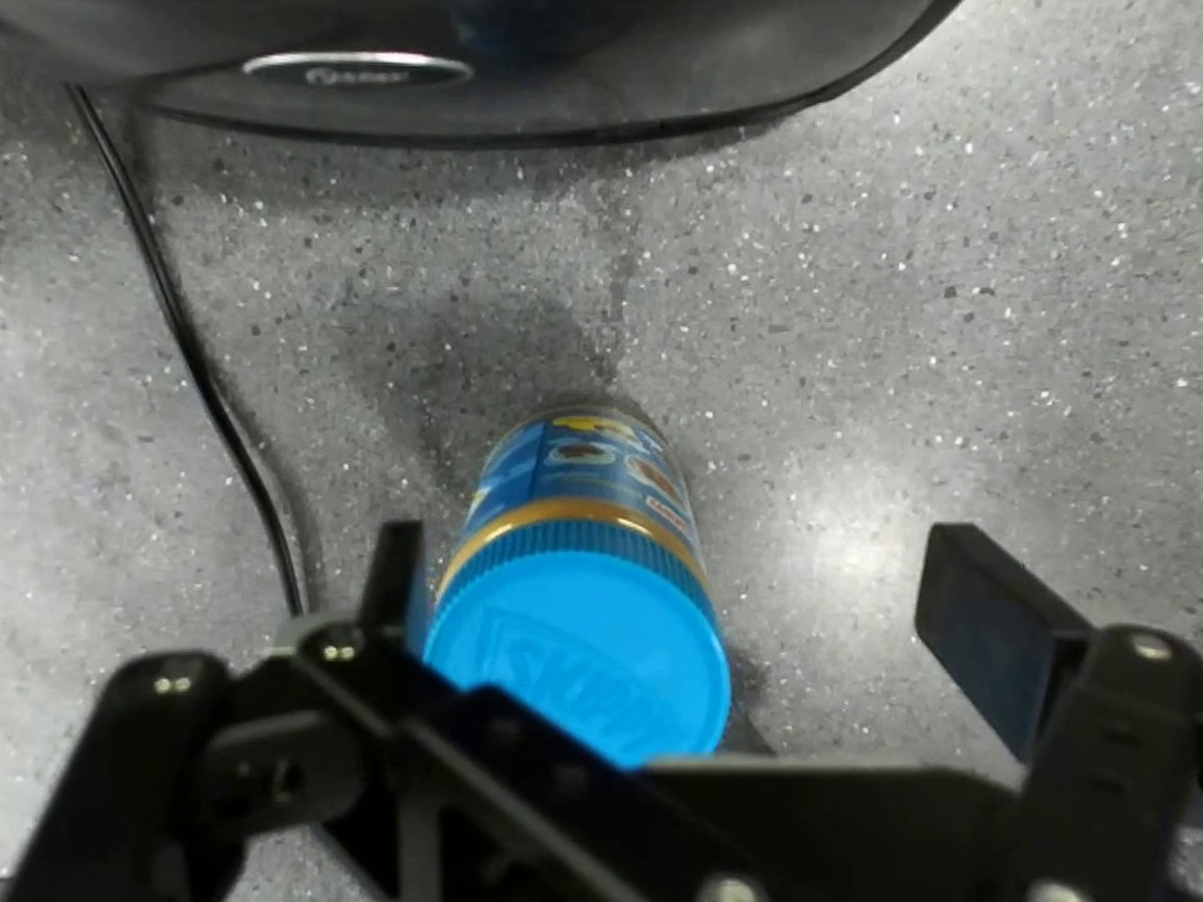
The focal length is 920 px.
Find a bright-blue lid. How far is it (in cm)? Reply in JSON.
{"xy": [575, 624], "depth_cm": 21.2}
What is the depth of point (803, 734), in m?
0.35
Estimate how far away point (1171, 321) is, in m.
0.30
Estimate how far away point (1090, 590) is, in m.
0.33
